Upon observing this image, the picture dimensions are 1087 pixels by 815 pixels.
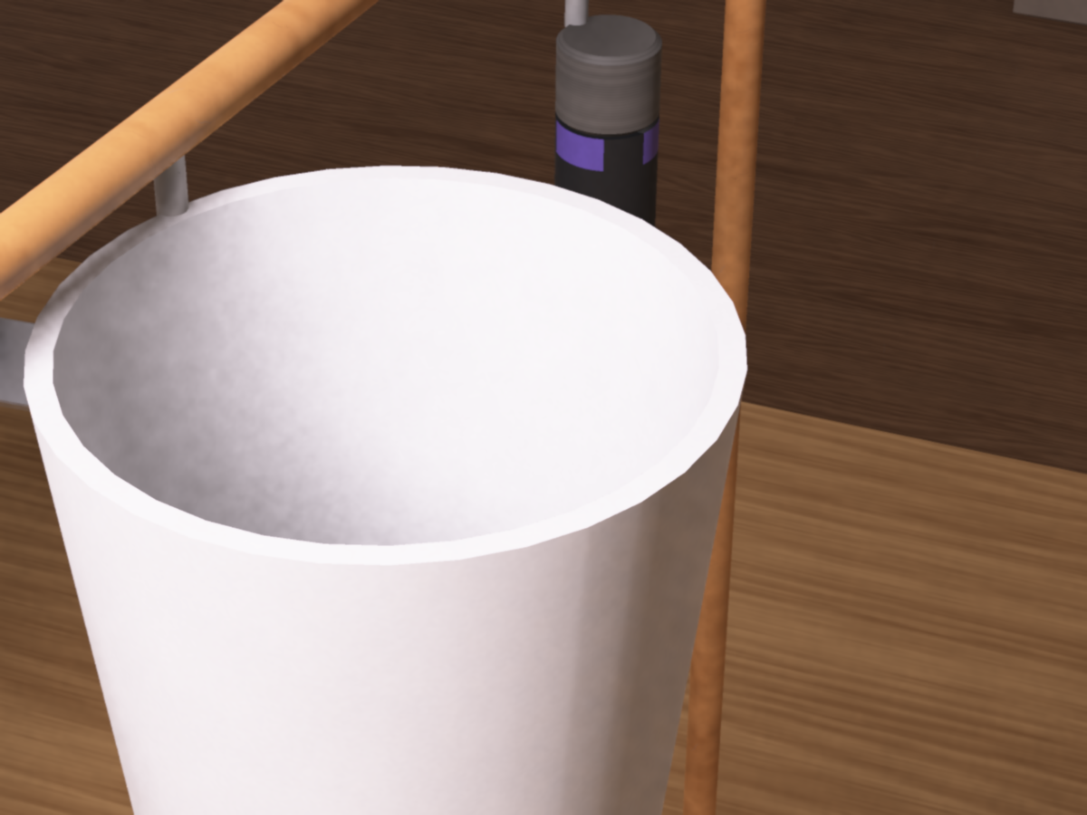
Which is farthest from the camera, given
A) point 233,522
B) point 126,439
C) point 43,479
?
point 43,479

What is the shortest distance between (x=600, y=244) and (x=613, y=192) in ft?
0.320

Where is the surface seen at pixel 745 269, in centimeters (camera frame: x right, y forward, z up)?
(3.9, 50.1, 2.6)

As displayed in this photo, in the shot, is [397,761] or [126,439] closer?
[397,761]

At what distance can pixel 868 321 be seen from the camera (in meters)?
2.448

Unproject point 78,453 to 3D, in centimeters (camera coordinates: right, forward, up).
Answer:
(-4.8, 26.8, -0.5)

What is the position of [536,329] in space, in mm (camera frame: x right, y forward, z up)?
(-1, 320, 10)

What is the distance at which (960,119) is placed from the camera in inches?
109.34

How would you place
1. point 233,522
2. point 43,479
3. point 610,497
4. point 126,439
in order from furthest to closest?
point 43,479 > point 233,522 > point 126,439 > point 610,497

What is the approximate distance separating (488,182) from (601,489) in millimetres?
40

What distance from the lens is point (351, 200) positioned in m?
0.316

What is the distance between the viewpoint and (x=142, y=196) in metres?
2.630

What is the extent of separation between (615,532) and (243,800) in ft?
0.173

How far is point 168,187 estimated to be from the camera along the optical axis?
12.02 inches

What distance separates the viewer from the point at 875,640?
0.961 m

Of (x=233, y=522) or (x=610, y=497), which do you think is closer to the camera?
(x=610, y=497)

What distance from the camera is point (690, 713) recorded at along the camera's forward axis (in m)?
0.565

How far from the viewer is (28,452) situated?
1054mm

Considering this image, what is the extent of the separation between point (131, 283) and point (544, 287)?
0.050m

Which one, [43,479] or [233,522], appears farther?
[43,479]

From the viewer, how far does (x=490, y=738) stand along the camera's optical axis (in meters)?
0.273
